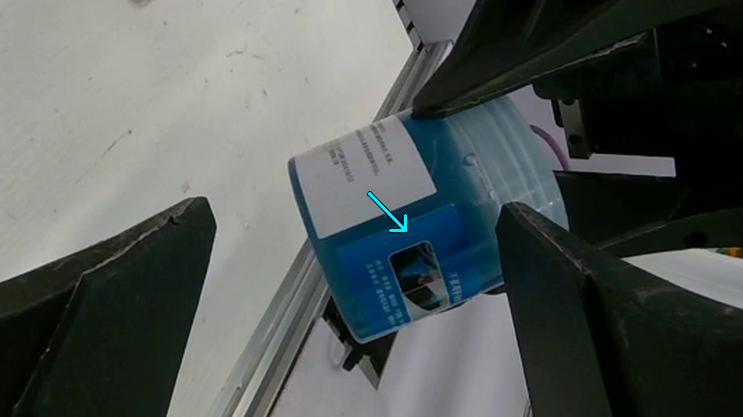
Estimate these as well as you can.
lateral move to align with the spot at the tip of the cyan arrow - right: 14 mm
